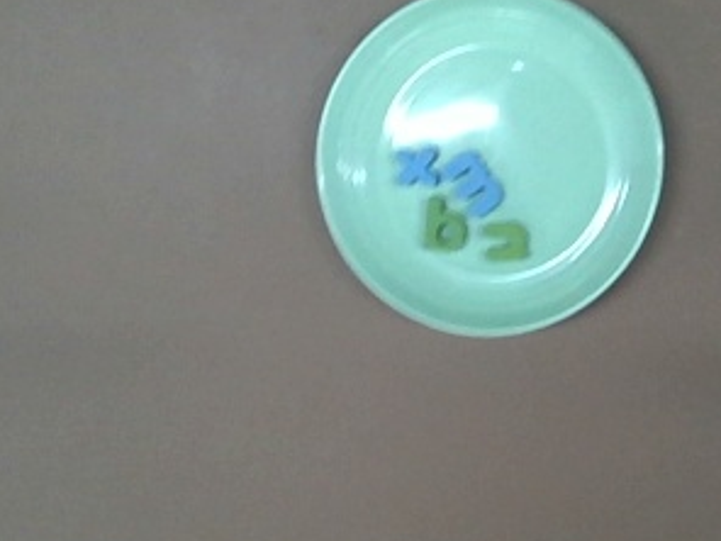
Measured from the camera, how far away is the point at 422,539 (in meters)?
0.602

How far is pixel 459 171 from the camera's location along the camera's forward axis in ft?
1.836

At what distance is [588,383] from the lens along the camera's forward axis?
562mm

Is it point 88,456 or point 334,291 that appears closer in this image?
point 334,291

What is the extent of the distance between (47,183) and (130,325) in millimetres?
106

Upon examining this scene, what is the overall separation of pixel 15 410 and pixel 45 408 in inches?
0.88

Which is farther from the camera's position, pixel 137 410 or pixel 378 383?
pixel 137 410

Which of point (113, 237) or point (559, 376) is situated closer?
point (559, 376)

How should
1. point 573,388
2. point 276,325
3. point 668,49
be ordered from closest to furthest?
1. point 668,49
2. point 573,388
3. point 276,325

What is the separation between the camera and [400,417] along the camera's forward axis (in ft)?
1.954

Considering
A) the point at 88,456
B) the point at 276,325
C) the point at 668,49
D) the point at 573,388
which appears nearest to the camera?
the point at 668,49

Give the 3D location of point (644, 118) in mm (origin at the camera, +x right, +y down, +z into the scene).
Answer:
(159, -85, 516)

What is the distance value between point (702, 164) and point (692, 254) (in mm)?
53

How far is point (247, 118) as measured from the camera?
23.44 inches

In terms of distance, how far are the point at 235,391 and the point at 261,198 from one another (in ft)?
0.414

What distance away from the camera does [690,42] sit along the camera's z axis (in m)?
0.522

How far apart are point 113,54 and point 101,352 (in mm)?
193

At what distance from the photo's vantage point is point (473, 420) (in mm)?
583

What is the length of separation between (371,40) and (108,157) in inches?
7.61

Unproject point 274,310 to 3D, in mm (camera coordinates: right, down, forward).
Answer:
(-53, 25, 608)

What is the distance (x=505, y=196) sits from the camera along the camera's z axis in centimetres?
55.7

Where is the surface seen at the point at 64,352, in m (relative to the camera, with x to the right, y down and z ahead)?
(-0.195, 0.054, 0.650)

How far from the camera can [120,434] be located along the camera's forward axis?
64.7 centimetres
